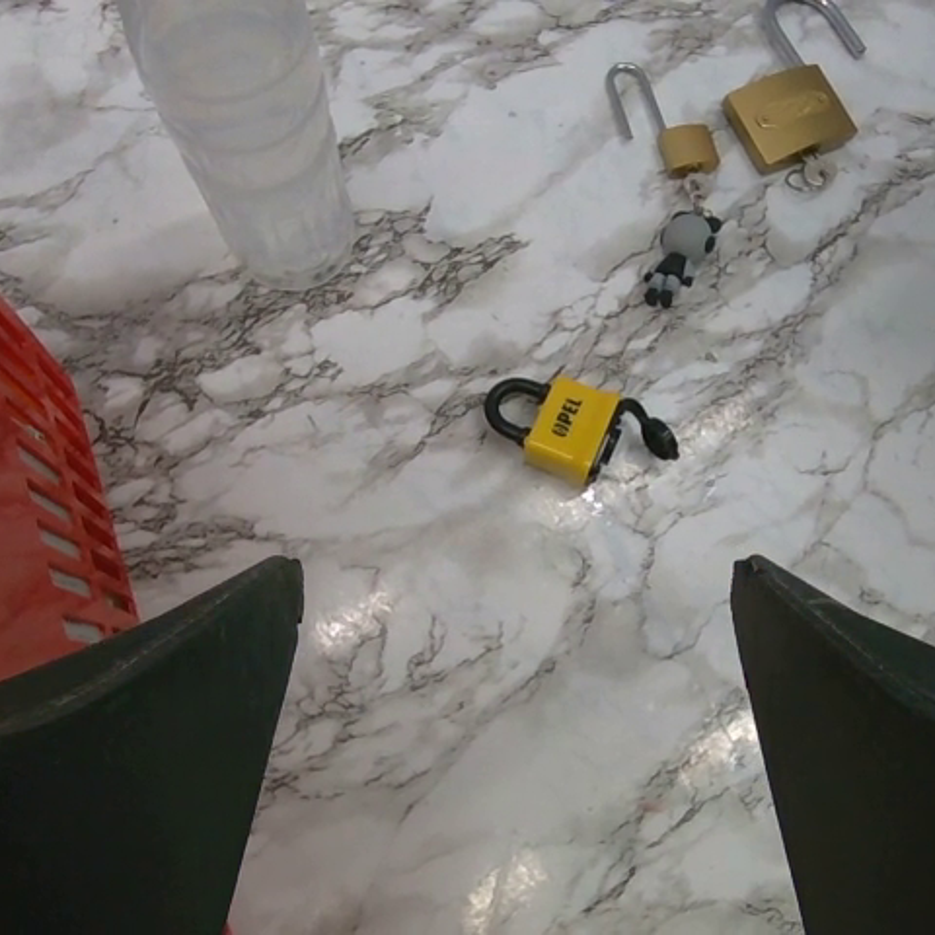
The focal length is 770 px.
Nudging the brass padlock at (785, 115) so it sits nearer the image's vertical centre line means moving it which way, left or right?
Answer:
left
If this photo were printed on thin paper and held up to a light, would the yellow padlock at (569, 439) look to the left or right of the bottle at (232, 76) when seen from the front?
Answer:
right
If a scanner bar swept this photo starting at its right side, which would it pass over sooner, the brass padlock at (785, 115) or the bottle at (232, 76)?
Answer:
the brass padlock
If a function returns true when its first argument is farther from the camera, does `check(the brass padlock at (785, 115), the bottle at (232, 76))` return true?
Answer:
yes
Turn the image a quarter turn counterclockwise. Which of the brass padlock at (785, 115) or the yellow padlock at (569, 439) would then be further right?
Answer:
the yellow padlock
